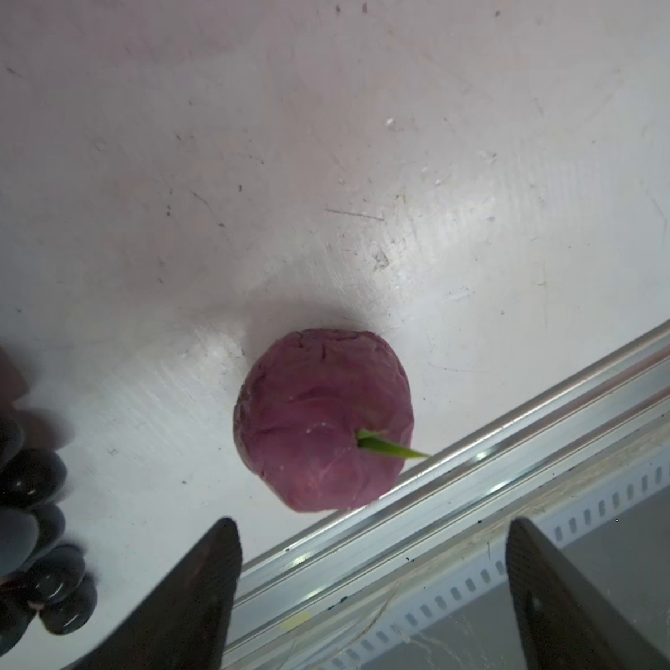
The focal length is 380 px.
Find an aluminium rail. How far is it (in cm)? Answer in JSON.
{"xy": [500, 464], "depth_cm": 20.7}
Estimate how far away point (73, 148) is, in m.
0.102
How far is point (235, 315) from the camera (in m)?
0.133
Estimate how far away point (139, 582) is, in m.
0.173
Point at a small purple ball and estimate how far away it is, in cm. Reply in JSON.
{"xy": [323, 421], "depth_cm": 10.2}
